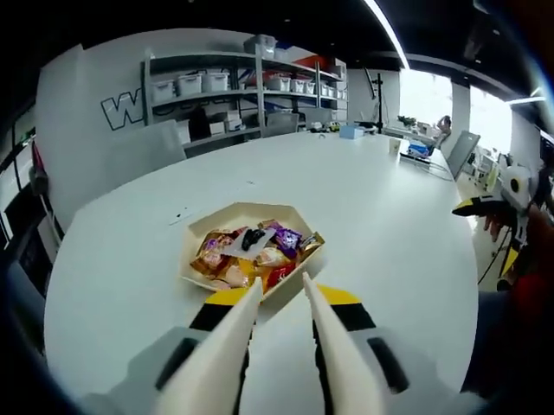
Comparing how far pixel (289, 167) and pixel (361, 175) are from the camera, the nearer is pixel (361, 175).
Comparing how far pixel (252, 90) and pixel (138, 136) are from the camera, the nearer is pixel (138, 136).
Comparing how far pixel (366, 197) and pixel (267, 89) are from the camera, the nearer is pixel (366, 197).
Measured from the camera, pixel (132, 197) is 50.3 centimetres away.
